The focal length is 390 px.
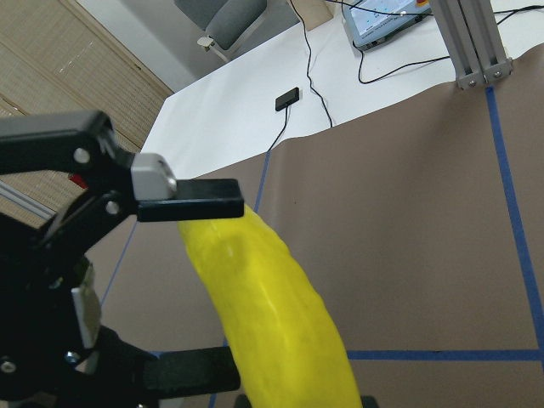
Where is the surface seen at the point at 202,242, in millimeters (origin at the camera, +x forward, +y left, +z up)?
(183, 32, -19)

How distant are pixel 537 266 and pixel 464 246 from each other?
0.242 feet

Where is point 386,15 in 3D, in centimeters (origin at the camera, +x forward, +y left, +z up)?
(94.3, -27.4, 45.0)

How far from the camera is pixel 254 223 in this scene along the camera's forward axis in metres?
0.187

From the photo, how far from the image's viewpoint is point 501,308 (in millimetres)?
389

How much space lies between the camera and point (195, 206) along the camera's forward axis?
0.150 m

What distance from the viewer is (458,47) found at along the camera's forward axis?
0.514 meters

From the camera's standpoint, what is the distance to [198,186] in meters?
0.157

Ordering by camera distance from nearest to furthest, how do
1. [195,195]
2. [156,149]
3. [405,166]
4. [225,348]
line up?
[195,195], [225,348], [405,166], [156,149]

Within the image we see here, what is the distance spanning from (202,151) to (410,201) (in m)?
0.802

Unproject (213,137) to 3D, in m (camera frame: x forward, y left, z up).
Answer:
(1.211, 0.181, 0.202)

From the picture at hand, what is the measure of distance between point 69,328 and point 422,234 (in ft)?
1.369

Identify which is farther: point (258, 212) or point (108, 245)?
point (108, 245)

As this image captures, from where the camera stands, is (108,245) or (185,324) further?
(108,245)

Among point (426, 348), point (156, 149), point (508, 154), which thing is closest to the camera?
point (426, 348)

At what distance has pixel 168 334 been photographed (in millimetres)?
669

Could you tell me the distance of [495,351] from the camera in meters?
0.372

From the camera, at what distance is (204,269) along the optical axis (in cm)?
17.9

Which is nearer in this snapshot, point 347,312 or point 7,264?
point 7,264

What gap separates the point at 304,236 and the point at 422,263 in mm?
189

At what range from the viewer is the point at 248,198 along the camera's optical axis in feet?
2.441

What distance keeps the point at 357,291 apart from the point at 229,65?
1.161 metres

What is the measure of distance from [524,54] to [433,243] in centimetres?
30.2
